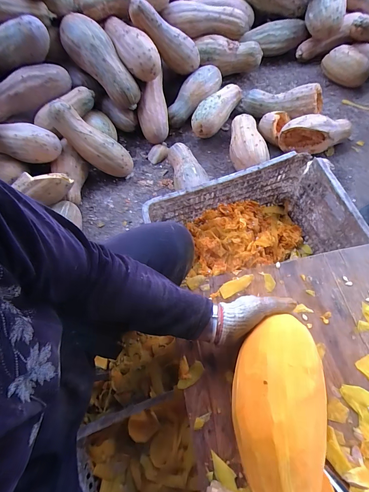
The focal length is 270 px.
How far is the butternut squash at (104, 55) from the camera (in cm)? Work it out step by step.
Endpoints: (64, 16), (137, 103)
Actual size ≈ 41.2 cm
Size in pixels = √((137 − 64)² + (103 − 16)²) = 114 px
Depth = focal length × actual size ÷ size in pixels = 270 × 41.2 ÷ 114 = 97.6 cm
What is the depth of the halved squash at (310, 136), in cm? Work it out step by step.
Endpoints: (281, 129), (350, 135)
Actual size ≈ 26.5 cm
Size in pixels = √((350 − 281)² + (135 − 129)²) = 69 px
Depth = focal length × actual size ÷ size in pixels = 270 × 26.5 ÷ 69 = 103.7 cm
